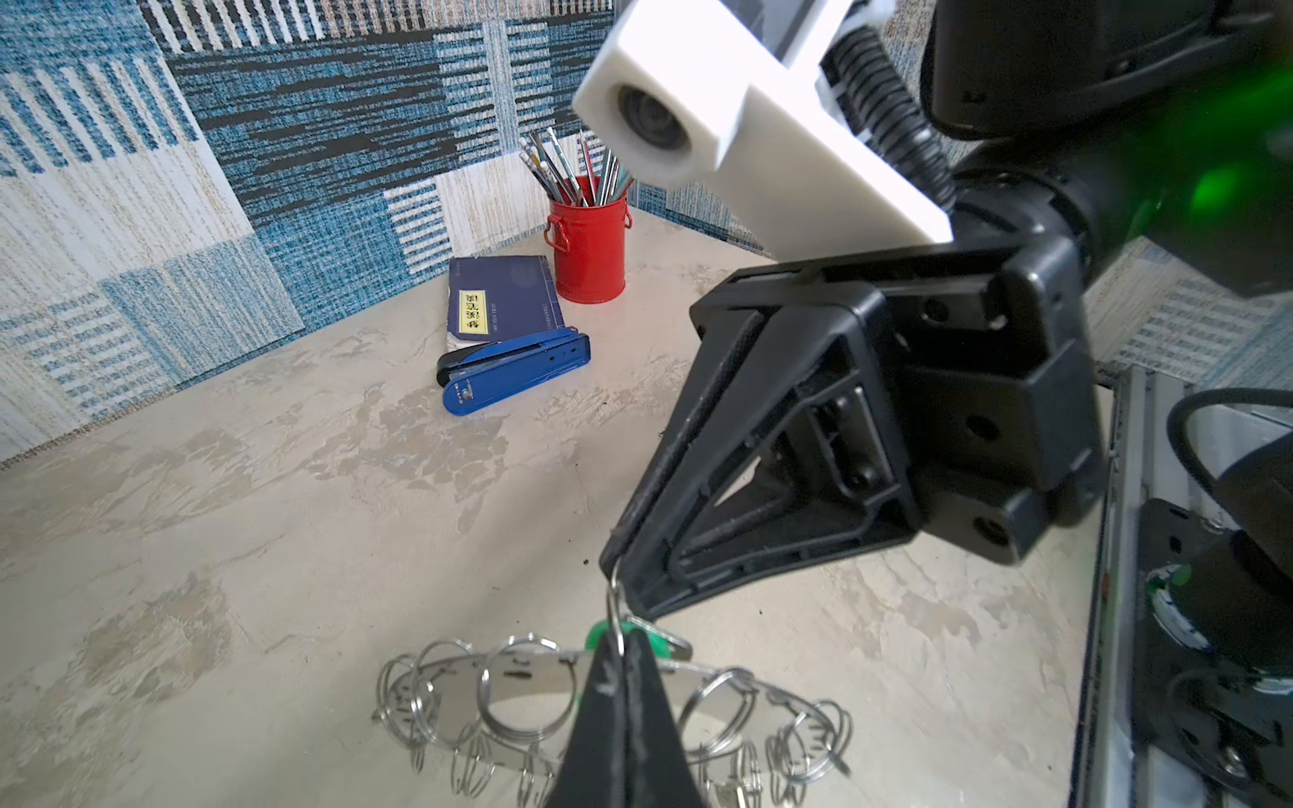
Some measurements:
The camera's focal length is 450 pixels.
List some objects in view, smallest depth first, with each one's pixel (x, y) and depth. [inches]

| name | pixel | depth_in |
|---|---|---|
| blue stapler | [473, 378] | 16.9 |
| red metal bucket | [588, 244] | 20.6 |
| dark blue notebook | [491, 299] | 21.6 |

